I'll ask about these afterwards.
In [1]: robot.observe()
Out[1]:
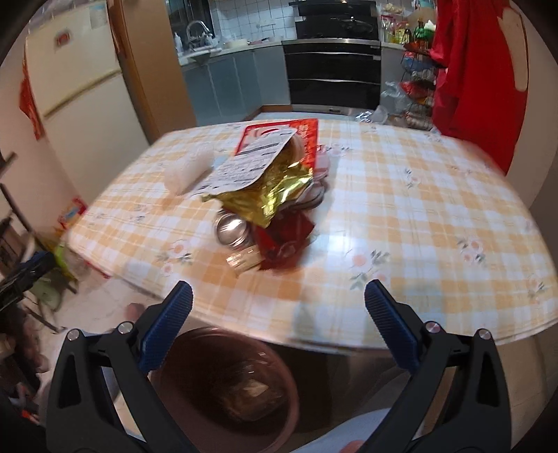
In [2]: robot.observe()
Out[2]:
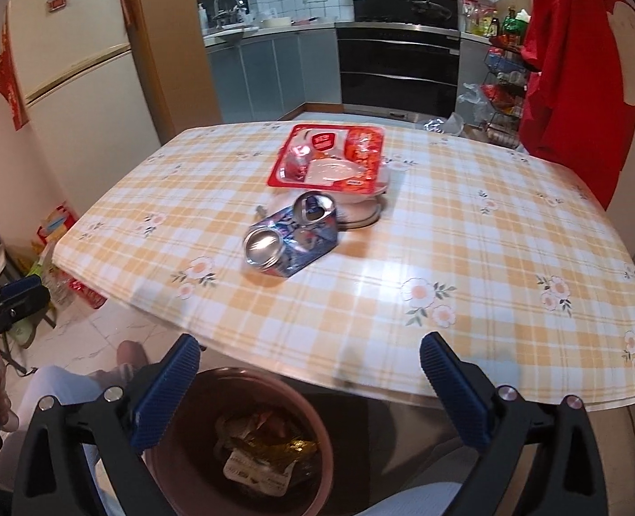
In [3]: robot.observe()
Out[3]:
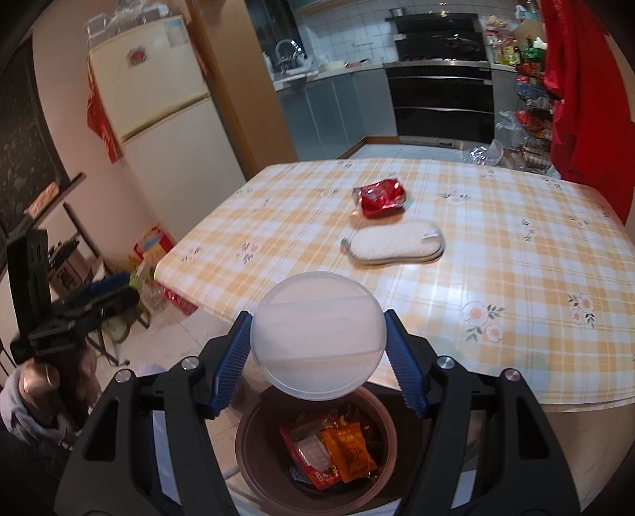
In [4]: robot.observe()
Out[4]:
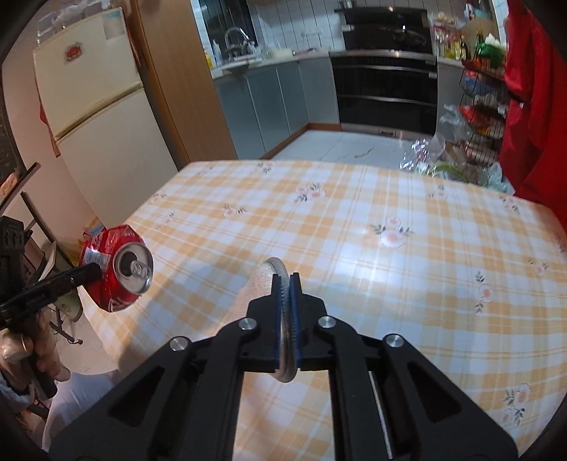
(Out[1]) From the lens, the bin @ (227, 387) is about 39.7 centimeters away.
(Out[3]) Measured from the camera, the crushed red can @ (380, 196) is 44.3 centimeters away.
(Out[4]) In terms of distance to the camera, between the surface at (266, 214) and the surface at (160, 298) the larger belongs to the surface at (266, 214).
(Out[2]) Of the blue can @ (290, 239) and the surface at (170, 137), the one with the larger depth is the surface at (170, 137).
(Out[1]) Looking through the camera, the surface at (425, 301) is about 20.4 centimeters away.
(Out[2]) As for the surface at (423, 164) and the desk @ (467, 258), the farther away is the surface at (423, 164).
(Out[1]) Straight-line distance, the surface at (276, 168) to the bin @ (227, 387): 50.0 centimeters.
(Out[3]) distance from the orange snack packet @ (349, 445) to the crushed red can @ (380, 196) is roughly 46.7 centimeters
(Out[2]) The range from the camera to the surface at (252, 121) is 157.4 centimeters.
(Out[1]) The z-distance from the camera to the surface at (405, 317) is 7.1 centimeters.
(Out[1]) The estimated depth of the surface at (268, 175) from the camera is 25.0 centimeters.
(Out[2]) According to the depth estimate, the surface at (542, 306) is 24.6 centimeters from the camera.
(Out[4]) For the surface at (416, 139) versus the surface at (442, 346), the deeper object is the surface at (416, 139).
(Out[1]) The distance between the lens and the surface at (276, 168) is 26.1 centimeters.
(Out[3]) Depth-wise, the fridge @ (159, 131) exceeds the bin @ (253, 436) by 42.4 centimeters.
